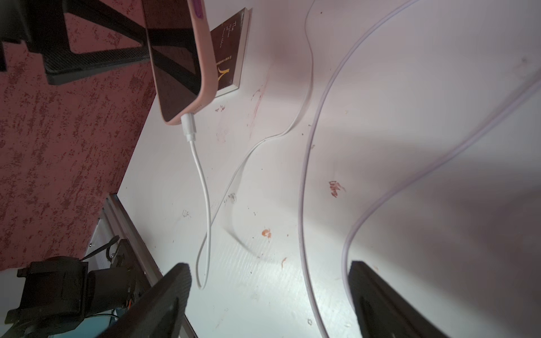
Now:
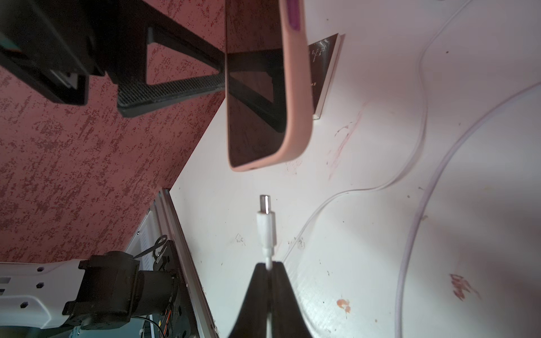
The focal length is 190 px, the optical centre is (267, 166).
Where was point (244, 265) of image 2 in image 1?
[192, 234]
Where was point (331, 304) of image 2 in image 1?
[258, 236]
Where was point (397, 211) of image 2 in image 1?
[296, 147]
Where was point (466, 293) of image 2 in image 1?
[338, 191]
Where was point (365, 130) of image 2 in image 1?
[272, 89]
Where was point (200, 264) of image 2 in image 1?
[154, 249]
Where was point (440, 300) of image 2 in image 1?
[323, 202]
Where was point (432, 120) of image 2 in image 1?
[314, 70]
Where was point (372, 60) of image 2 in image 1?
[273, 28]
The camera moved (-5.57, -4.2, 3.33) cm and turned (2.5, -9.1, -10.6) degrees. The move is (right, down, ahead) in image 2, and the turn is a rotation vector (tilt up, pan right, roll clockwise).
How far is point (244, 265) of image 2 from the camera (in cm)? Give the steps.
In image 1: (192, 234)
Lens distortion: small, but non-square pixels can throw off triangulation
Estimated depth ≈ 28.3 cm
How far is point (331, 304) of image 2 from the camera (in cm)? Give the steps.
In image 1: (258, 236)
Lens distortion: small, but non-square pixels can throw off triangulation
Estimated depth ≈ 19.3 cm
